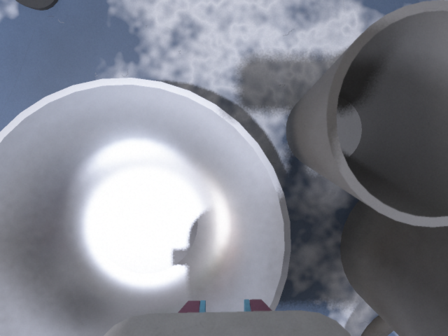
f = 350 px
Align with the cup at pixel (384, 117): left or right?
right
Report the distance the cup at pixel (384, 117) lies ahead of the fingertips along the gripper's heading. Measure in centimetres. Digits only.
3.4
